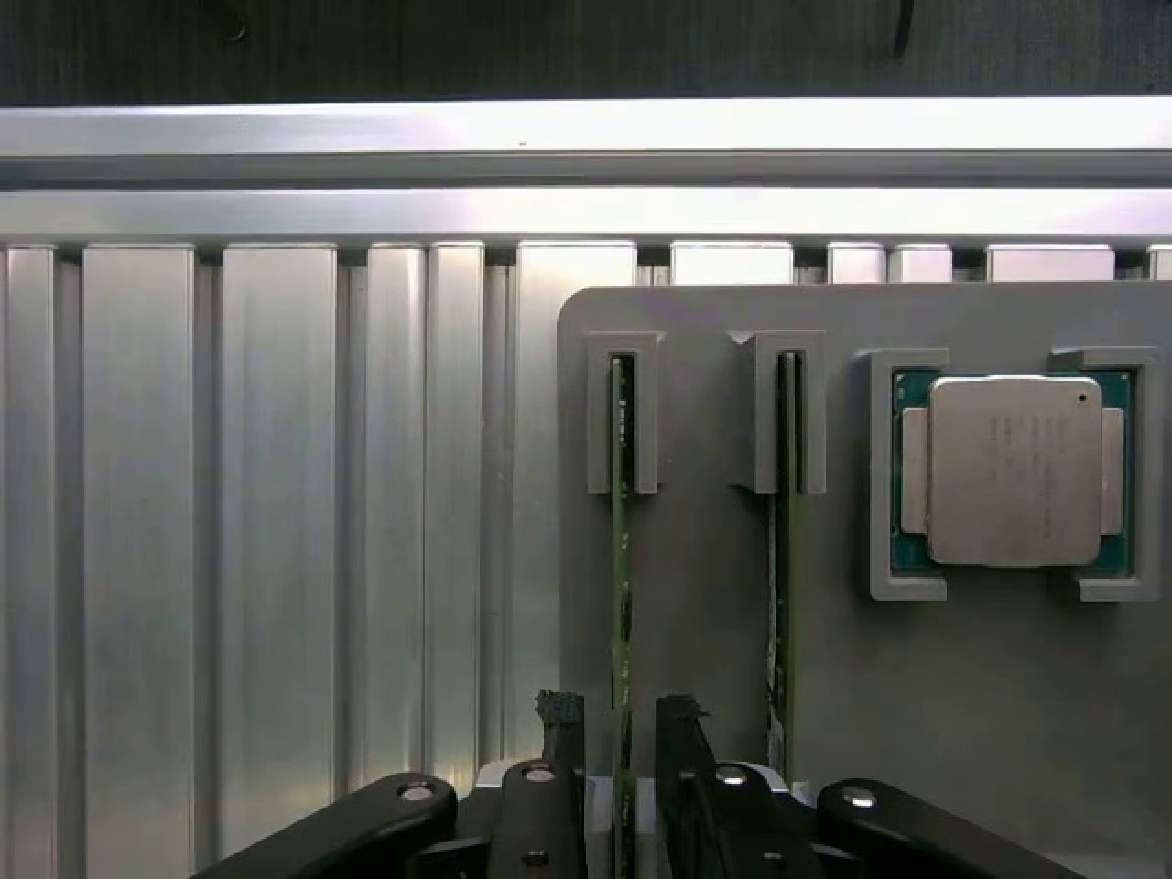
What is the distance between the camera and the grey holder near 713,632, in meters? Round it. Approximately 0.18 meters.
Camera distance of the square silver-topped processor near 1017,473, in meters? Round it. Approximately 0.16 meters.
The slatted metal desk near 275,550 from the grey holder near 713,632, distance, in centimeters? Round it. Approximately 12 centimeters.
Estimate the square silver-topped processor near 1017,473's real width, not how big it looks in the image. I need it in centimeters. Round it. Approximately 4 centimeters.
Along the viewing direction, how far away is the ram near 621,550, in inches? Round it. Approximately 6 inches.
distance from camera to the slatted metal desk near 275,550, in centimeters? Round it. Approximately 19 centimeters.
